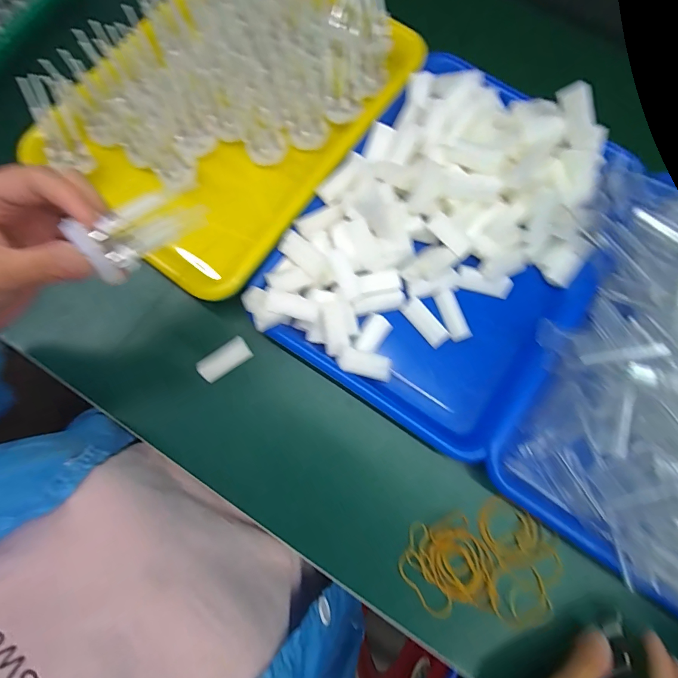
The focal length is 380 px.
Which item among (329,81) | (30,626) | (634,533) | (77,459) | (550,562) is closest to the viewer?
(30,626)

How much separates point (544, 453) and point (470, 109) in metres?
0.305

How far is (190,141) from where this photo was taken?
1.202 feet

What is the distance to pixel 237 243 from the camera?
0.342m

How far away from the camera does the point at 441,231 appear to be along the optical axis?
344 mm

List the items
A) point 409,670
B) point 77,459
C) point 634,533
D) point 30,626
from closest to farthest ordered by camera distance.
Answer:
1. point 30,626
2. point 77,459
3. point 634,533
4. point 409,670

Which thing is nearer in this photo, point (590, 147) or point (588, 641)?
point (588, 641)

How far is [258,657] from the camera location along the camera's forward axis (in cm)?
22.2

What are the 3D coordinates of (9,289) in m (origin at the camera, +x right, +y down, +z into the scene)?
(-0.182, -0.028, 0.209)

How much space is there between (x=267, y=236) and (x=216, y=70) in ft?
0.608

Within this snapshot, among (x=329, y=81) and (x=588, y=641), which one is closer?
(x=588, y=641)

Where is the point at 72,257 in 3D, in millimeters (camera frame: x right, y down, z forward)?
(-145, -44, 206)

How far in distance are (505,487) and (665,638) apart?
17.3cm

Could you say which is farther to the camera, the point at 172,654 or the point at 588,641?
the point at 588,641

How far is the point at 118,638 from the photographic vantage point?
0.605 feet

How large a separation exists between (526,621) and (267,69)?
539 mm

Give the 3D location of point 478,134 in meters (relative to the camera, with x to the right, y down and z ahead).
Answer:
(0.126, -0.185, 0.343)

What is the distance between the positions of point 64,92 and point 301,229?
243 millimetres

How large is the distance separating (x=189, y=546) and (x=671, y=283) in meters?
0.394

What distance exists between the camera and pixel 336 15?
0.367 meters

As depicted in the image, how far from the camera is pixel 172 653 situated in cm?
19.4

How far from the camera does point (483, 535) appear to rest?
319mm

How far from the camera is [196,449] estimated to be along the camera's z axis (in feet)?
1.158
